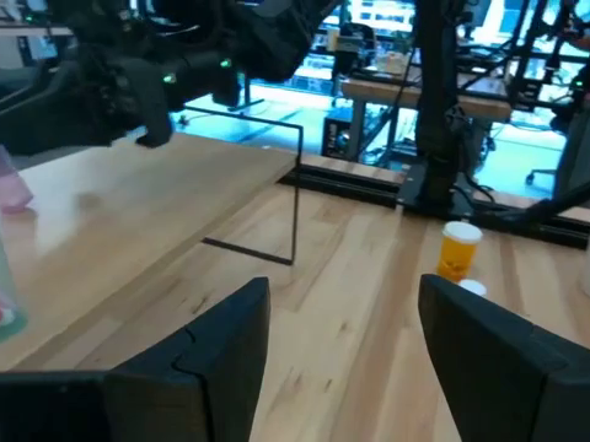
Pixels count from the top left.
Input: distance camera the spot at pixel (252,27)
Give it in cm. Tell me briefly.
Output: 34.8 cm from the camera.
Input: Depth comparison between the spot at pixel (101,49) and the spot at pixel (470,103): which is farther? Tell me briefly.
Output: The spot at pixel (470,103), by depth.
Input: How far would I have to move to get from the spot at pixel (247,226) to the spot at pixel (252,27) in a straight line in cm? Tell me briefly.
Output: ~31.0 cm
